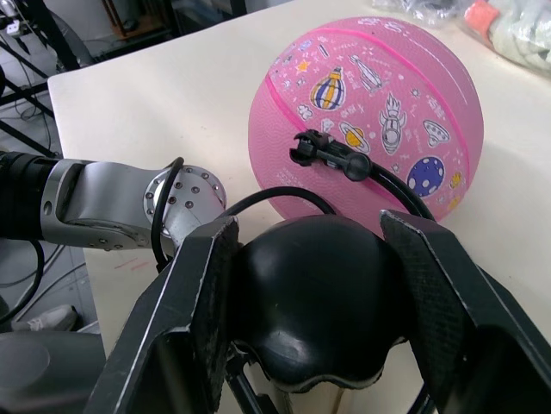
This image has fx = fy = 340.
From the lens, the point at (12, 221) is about 22.2 centimeters away.
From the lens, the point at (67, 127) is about 51.2 centimeters away.
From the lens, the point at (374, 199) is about 20.1 centimeters away.
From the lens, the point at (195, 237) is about 7.6 centimeters away.
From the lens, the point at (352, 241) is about 8.2 centimeters away.
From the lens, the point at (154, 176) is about 24.2 centimeters away.
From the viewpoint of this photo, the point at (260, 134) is 23.7 centimeters away.
